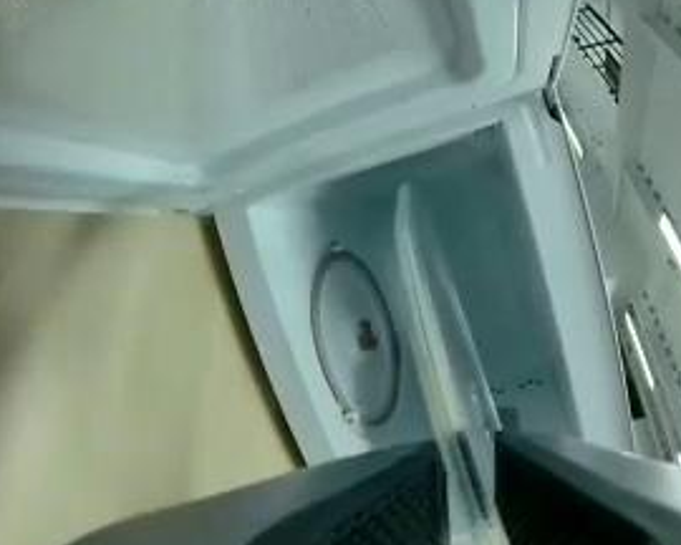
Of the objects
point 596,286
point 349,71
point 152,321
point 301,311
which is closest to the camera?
point 349,71

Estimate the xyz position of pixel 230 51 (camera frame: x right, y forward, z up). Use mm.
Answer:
(-40, 119, 71)

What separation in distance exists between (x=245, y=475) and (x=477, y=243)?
0.340 meters

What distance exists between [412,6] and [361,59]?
3.3cm

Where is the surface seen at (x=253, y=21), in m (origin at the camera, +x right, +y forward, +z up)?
(-0.031, 0.107, 0.075)

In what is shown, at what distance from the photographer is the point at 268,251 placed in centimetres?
27.5

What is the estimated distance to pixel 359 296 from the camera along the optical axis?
1.302 ft

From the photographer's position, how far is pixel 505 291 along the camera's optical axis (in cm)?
43.4

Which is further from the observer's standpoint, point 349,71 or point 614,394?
point 614,394

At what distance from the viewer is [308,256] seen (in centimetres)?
32.5

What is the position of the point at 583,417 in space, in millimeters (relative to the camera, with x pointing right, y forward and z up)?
(145, 196, -95)

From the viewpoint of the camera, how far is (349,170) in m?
0.242

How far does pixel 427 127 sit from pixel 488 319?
325 mm

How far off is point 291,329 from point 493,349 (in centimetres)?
29.5

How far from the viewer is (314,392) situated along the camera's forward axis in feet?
0.910

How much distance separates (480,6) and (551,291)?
15.8cm

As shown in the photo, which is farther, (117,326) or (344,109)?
(117,326)

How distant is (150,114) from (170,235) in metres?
0.126

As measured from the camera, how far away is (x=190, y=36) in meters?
0.108

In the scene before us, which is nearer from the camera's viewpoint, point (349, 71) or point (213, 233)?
point (349, 71)

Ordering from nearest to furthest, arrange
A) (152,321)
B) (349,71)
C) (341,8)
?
(341,8) → (349,71) → (152,321)

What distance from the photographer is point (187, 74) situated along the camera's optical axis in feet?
0.415

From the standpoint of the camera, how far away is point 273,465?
0.283 metres
